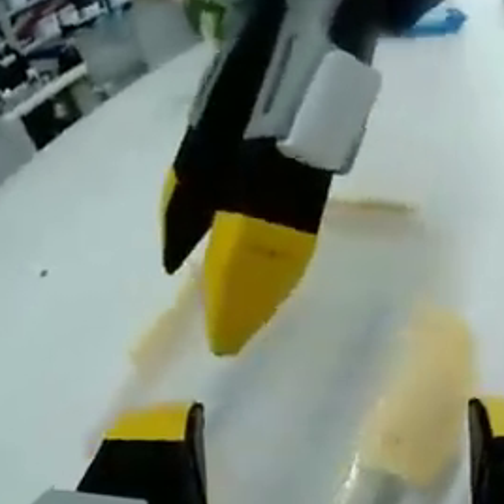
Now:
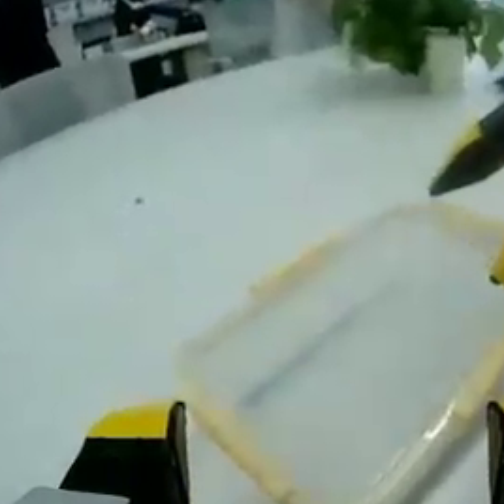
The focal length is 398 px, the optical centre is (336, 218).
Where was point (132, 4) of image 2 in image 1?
[2, 62]
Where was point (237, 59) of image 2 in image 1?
[119, 80]
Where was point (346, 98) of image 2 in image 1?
hidden
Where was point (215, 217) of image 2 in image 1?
[117, 264]
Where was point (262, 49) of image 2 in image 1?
[139, 64]
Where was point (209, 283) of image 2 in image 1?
[125, 339]
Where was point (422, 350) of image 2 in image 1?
[347, 353]
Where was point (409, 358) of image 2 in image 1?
[335, 365]
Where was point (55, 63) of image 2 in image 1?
out of view
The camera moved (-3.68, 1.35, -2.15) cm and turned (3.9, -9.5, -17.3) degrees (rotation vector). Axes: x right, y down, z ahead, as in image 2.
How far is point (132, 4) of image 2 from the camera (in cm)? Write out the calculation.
Same point in image 1: (2, 62)
Lens distortion: too large to triangulate
Depth ≈ 314.1 cm
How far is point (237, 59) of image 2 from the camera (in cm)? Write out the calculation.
Same point in image 1: (119, 80)
Lens distortion: too large to triangulate
Depth ≈ 191.6 cm
